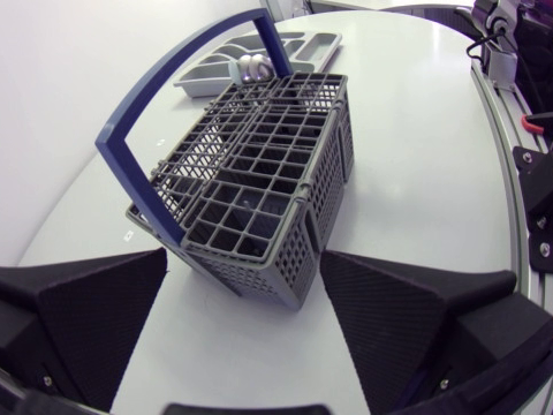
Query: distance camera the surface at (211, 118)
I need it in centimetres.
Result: 25.7
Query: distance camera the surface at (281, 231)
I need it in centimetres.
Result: 15.7
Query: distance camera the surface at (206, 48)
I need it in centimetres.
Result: 88.8
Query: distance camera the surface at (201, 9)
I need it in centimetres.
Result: 79.7
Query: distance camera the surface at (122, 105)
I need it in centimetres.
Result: 11.5
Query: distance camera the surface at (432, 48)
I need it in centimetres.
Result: 46.4
